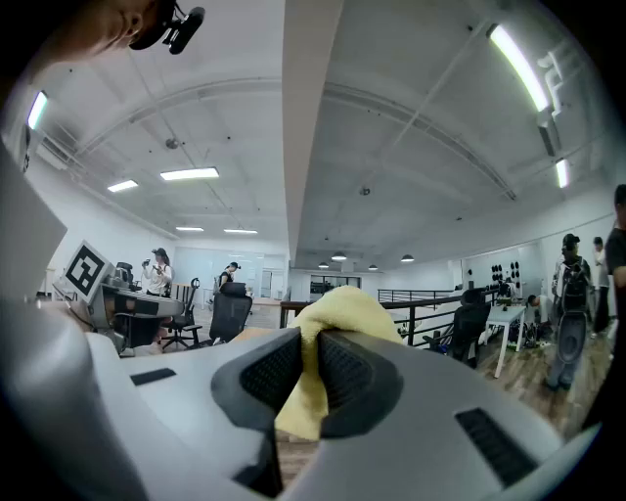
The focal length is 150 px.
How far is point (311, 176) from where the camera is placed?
124.93 inches

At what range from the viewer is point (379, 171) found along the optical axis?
110.04 inches

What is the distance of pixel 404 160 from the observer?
2.384 metres

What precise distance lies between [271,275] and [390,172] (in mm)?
5250

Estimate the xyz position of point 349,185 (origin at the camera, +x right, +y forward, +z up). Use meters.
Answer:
(0.924, 3.348, 1.639)

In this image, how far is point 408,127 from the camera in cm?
130.4

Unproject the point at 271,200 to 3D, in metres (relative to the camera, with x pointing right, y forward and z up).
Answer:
(-1.248, 4.334, 1.629)

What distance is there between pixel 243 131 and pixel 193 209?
4273 millimetres

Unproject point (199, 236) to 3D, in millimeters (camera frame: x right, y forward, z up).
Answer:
(-4818, 5397, 701)

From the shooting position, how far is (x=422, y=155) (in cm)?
213.0

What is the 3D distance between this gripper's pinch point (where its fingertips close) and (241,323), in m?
1.702

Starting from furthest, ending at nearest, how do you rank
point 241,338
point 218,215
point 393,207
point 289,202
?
point 218,215 > point 393,207 > point 289,202 > point 241,338

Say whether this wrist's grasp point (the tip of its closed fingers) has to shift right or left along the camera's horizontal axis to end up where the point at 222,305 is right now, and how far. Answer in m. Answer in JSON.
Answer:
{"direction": "left", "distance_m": 1.044}

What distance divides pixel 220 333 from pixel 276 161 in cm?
322.5

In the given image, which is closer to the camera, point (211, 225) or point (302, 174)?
point (302, 174)

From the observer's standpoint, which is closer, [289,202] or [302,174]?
[302,174]

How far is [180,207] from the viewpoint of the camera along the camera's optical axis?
14.519 ft

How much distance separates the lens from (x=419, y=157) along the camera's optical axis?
2.191 metres

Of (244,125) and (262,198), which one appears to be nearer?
(244,125)

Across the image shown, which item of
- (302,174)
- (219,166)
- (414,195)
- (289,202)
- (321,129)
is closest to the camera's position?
(302,174)

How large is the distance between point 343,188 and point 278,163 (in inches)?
65.81

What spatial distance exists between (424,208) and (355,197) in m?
2.289

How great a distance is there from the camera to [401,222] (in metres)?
4.805

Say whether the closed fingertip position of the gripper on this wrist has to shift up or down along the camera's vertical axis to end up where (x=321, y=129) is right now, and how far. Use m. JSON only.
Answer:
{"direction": "up", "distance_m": 2.080}

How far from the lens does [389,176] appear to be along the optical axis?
2887mm

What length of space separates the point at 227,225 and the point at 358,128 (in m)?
5.934

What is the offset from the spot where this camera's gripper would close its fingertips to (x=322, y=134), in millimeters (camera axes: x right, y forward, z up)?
(186, 1999, 2058)
